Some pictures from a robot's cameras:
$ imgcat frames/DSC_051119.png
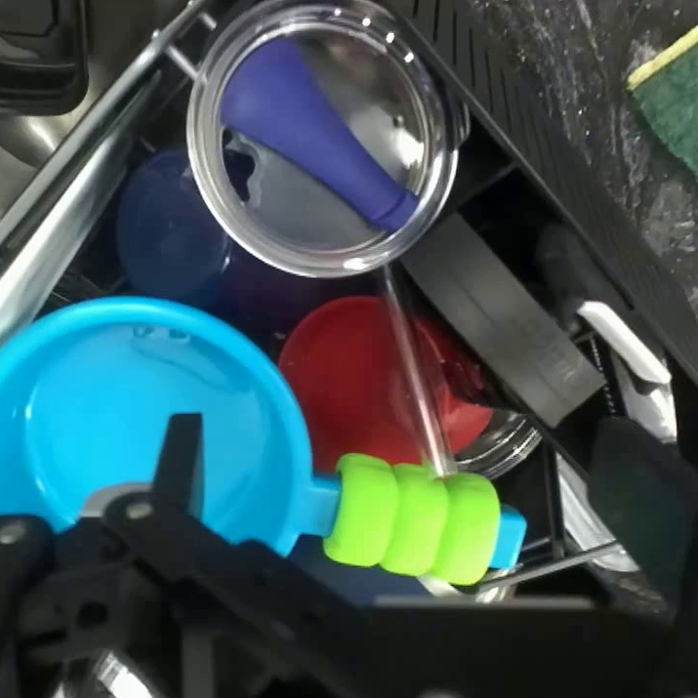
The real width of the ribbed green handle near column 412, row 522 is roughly 3.7 cm.
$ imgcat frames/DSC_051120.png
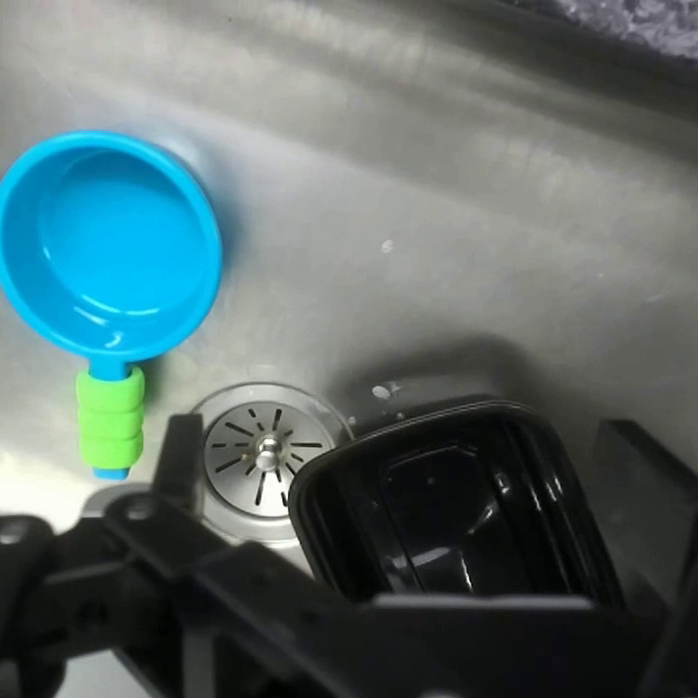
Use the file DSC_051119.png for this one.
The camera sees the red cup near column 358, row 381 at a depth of 30.2 cm.
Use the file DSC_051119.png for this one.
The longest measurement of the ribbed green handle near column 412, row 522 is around 5.3 cm.
